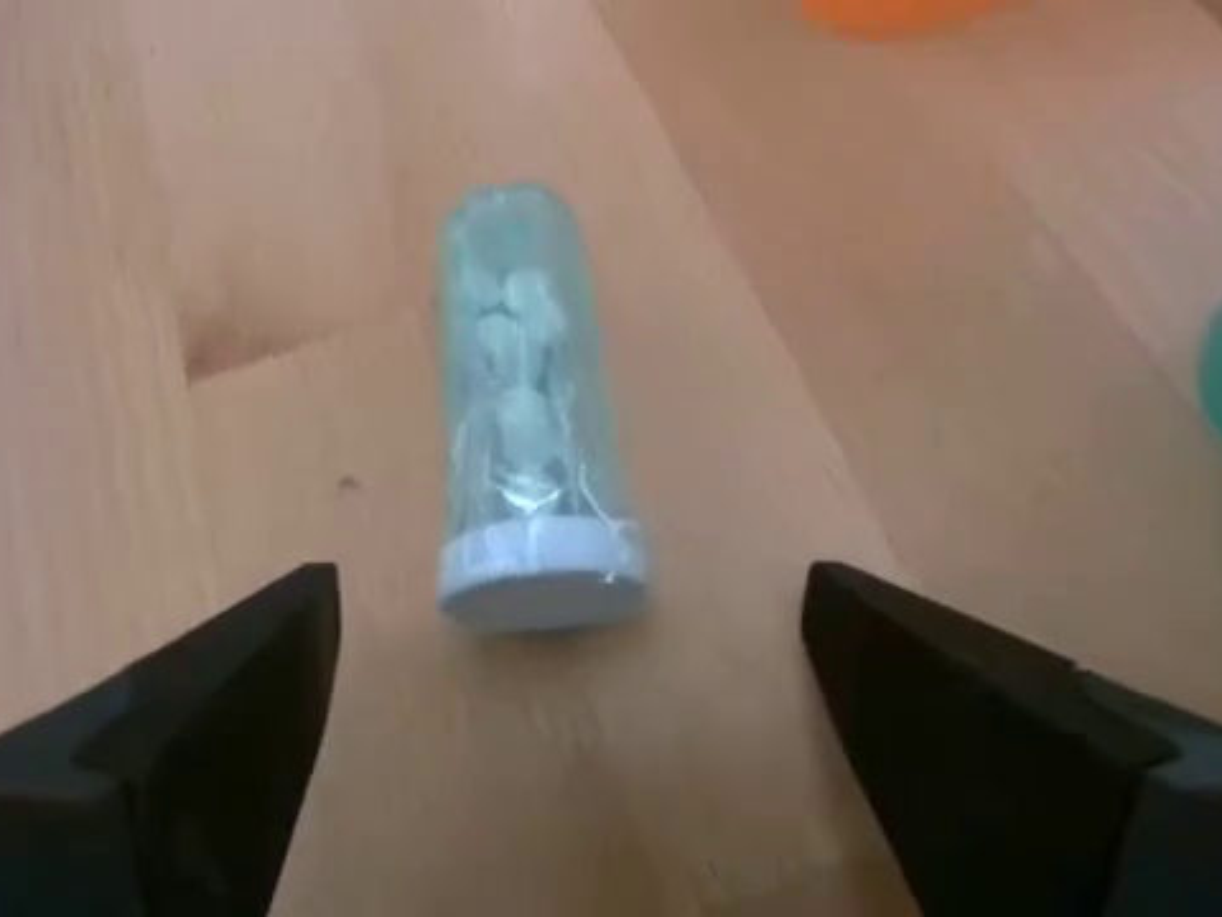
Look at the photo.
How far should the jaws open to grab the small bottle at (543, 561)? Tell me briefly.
About 23 millimetres, judging by the image.

